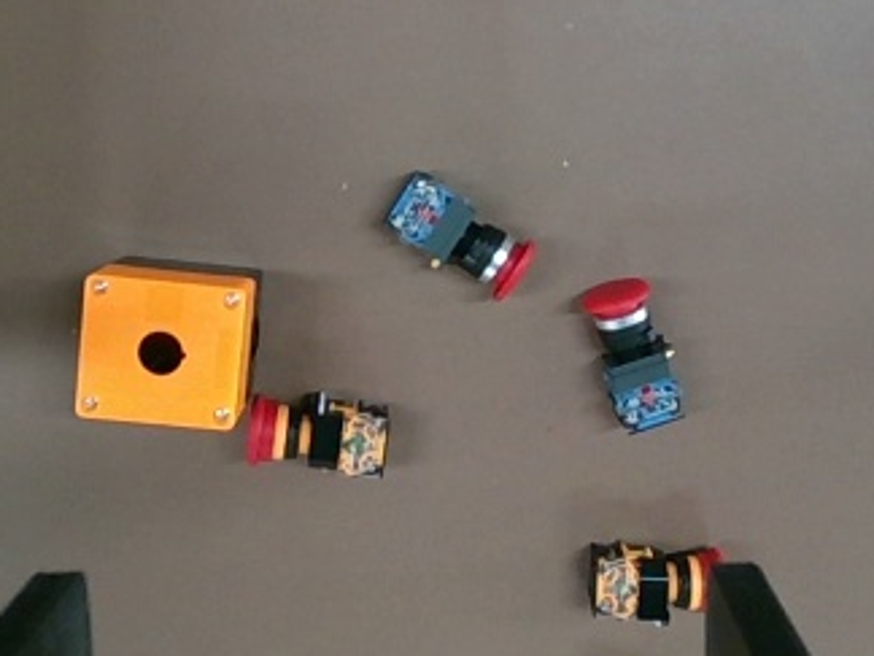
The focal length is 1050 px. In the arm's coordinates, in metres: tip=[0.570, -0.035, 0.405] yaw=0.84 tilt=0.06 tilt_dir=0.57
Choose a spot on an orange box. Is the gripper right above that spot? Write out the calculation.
Orange box: at (171, 330)
Spot straight below the gripper: (411, 240)
Gap right in the image ~ -0.118 m
Gap up in the image ~ -0.036 m
Image right, in the arm's axes = (cos(yaw), sin(yaw)) = (cos(0.84), sin(0.84)) = (0.667, 0.745)
Image up, in the arm's axes = (-sin(yaw), cos(yaw)) = (-0.745, 0.667)
Move = gap right * image right + gap up * image up = -0.118 * (0.667, 0.745) + (-0.036) * (-0.745, 0.667) = (-0.052, -0.112) m
New position = tip + move = (0.570, -0.035) + (-0.052, -0.112) = (0.518, -0.147) m
Distance to move = sqrt((-0.052)**2 + (-0.112)**2) = 0.123 m
Lined up (within 0.02 m)? 0.123 >= 0.02, so no
